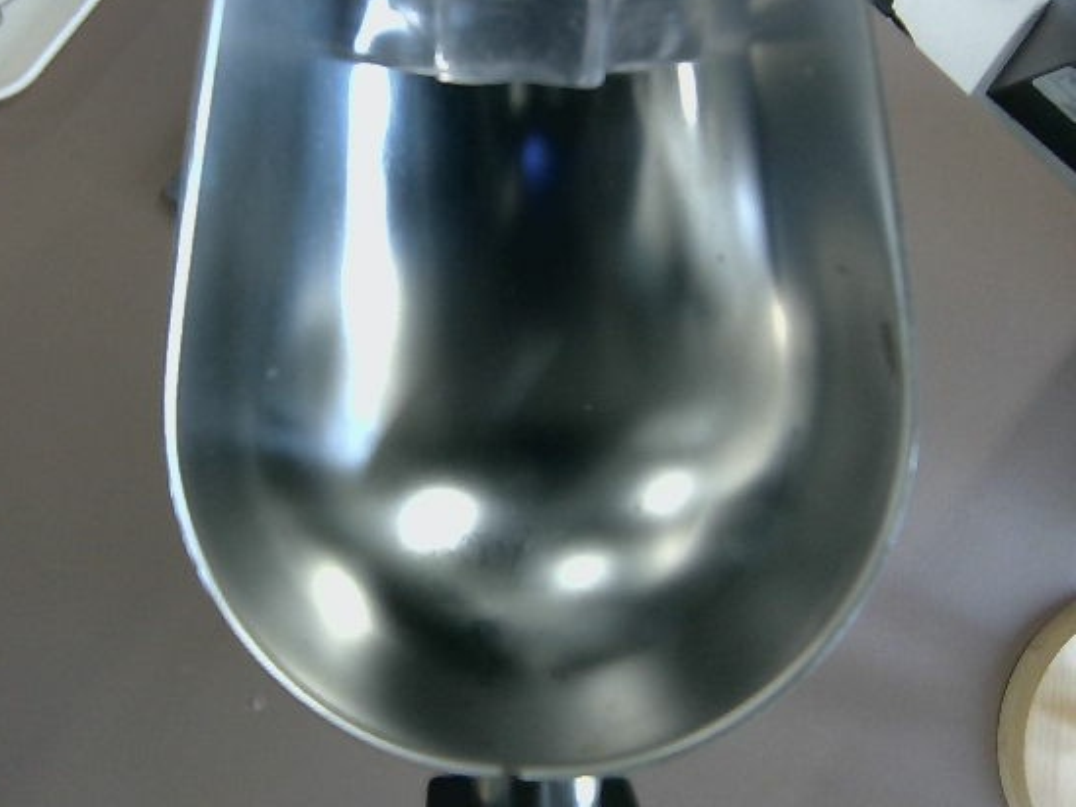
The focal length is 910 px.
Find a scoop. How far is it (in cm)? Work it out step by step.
Position in the image: (590, 596)
Opposite edges: (171, 334), (908, 334)
Apparent span = 908 - 171 = 737 px
True span ≈ 15.0 cm
Depth = focal length × true span / apparent span = 910 × 15.0 / 737 = 18.5 cm
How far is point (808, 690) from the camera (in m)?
0.43
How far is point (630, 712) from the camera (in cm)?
15.4
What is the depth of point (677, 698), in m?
0.16
